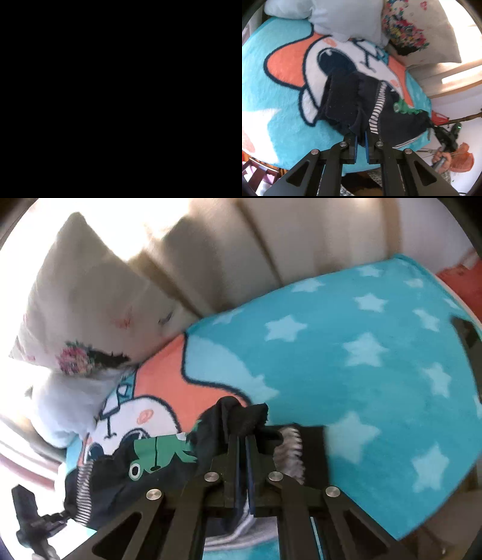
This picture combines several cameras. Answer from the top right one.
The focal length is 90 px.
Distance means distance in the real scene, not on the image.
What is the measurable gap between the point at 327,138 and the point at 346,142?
80mm

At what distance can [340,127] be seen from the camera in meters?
0.154

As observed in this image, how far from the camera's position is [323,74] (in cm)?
16.0

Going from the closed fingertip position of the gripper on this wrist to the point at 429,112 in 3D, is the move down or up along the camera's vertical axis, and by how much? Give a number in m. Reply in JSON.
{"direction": "down", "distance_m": 0.056}

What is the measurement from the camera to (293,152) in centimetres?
9.9

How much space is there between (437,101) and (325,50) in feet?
3.295

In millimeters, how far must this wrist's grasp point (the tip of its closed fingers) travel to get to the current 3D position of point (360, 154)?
88

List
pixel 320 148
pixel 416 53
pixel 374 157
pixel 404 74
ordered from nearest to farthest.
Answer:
pixel 374 157
pixel 320 148
pixel 416 53
pixel 404 74

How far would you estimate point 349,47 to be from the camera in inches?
8.48

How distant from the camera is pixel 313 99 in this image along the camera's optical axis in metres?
0.139

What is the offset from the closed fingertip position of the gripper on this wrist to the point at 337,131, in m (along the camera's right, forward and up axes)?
(-0.043, 0.025, -0.019)

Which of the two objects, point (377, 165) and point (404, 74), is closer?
point (377, 165)

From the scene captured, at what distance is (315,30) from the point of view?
0.508 feet

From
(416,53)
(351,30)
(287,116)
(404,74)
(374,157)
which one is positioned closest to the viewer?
(374,157)

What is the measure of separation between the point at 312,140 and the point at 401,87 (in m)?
0.344

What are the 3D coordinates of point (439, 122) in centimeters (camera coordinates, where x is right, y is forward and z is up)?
(83.9, 71.3, -22.8)

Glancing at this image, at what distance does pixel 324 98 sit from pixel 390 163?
0.139 meters

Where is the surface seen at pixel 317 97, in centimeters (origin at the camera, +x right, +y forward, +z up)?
(-7.4, 14.5, 0.6)

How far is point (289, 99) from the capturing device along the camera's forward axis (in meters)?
0.113

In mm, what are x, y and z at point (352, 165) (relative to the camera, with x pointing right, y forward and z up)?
(-19, 157, -132)

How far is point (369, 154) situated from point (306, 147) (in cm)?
11.0

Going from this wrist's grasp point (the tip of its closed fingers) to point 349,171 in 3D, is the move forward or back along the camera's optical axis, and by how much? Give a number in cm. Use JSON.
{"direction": "forward", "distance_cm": 2.0}

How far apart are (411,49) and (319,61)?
0.922ft

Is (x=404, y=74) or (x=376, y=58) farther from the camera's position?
(x=404, y=74)

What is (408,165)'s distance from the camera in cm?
5.0

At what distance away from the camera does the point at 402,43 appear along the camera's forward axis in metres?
0.233

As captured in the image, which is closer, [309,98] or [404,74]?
[309,98]
